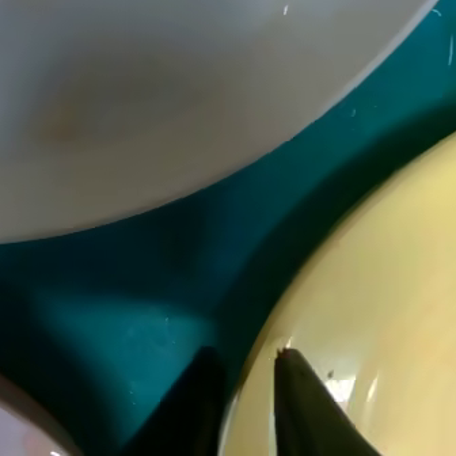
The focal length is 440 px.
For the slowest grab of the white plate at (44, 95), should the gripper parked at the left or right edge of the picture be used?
right
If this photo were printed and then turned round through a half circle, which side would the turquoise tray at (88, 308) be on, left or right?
right
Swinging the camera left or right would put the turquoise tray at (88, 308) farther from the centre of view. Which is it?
right
